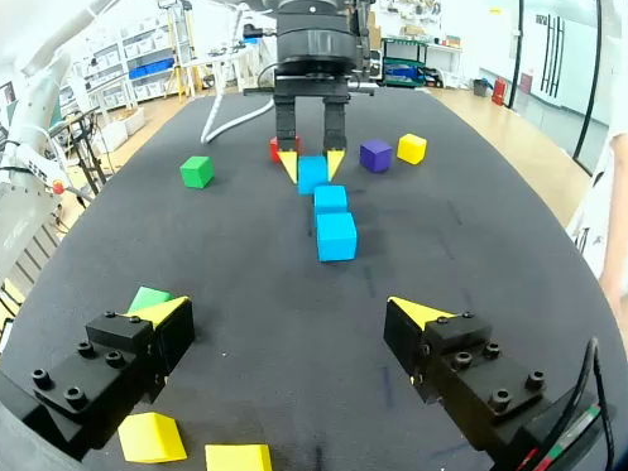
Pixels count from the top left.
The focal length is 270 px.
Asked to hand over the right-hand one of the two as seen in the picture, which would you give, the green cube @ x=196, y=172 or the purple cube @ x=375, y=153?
the purple cube
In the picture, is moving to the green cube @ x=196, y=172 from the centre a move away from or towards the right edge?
away from
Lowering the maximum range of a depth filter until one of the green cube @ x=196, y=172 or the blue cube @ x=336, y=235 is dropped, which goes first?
the green cube
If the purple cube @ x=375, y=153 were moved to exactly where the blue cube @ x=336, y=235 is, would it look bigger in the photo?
yes
